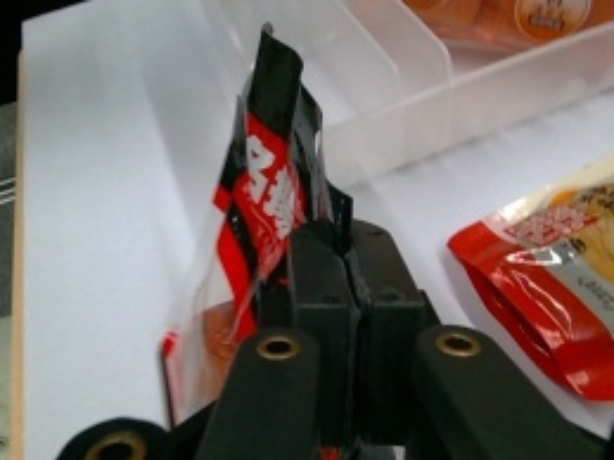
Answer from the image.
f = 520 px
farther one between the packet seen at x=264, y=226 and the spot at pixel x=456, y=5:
The spot at pixel x=456, y=5
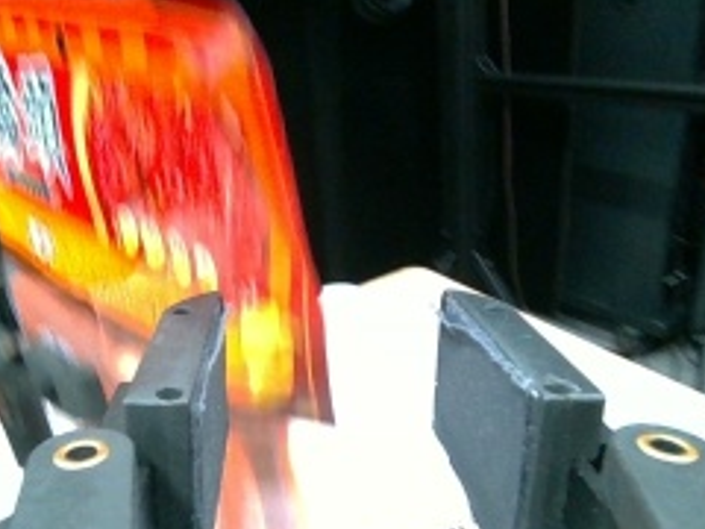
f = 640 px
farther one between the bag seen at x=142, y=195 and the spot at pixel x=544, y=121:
The spot at pixel x=544, y=121
